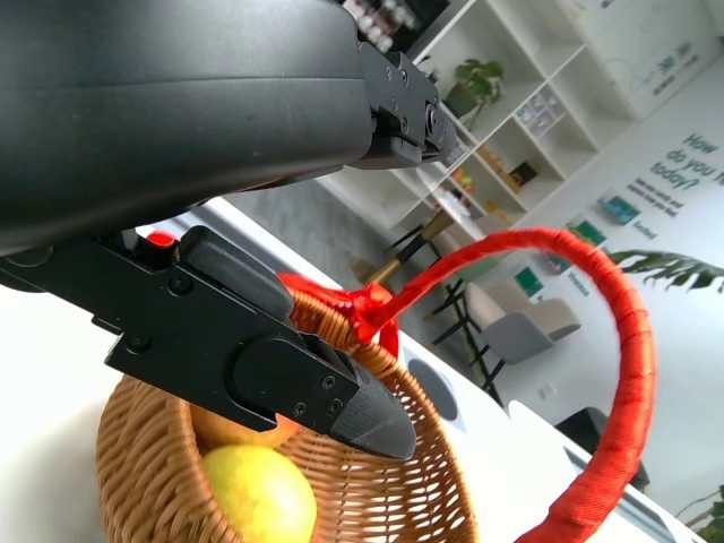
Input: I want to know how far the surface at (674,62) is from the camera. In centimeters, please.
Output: 330
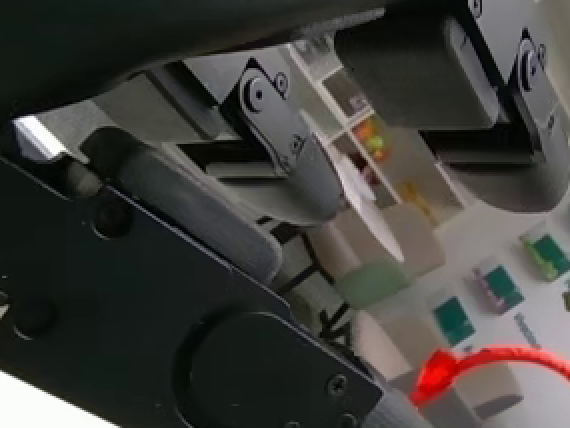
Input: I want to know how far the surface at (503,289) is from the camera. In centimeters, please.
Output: 366
